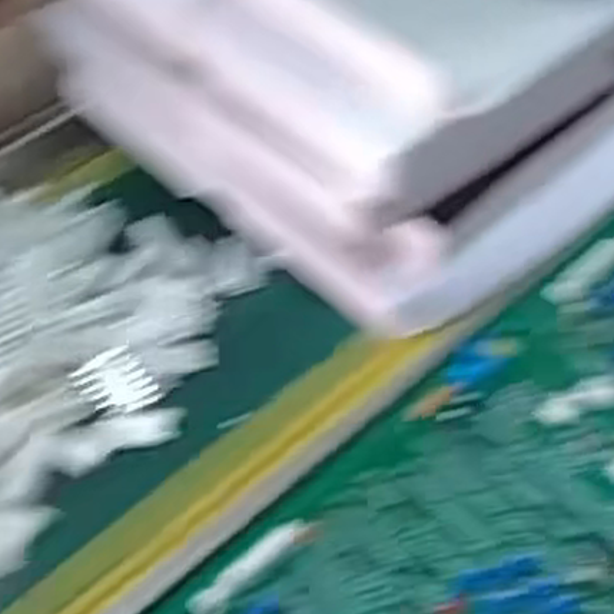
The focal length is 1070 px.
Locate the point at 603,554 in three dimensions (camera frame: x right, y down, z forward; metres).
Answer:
(0.102, 0.085, 0.369)

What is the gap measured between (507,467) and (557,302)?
74 mm

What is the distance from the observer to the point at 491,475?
0.395m

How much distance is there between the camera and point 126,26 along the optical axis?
1.426 feet

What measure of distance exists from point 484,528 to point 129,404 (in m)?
0.139

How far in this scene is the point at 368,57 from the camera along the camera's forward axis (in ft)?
1.197

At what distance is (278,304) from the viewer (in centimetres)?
44.2

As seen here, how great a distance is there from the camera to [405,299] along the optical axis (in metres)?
0.410

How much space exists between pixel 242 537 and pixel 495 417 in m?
0.102

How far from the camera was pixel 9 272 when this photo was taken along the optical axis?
438 millimetres

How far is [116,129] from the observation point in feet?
1.585

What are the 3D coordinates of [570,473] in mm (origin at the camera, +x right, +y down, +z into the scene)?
(96, 60, 391)

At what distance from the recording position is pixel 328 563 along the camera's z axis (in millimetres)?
386

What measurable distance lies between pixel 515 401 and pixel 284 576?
106 millimetres

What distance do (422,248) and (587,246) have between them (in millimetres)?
87

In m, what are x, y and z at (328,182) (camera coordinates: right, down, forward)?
(0.008, -0.045, 0.388)

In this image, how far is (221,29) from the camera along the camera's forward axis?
39.4 centimetres

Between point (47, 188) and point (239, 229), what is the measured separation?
0.097 metres
